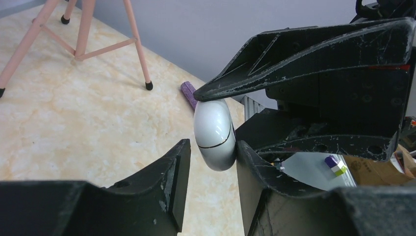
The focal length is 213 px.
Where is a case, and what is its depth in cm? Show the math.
Position in the image: (214, 133)
Endpoints: (209, 101), (219, 171)
Size in the image = √((219 − 209)² + (171 − 101)²) = 71 px
Actual size ≈ 4.5 cm
Distance from the camera = focal length × actual size ÷ size in the image = 213 × 4.5 ÷ 71 = 13.5 cm
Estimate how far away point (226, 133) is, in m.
0.128
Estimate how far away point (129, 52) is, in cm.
66.1
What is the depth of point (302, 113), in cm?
18.2
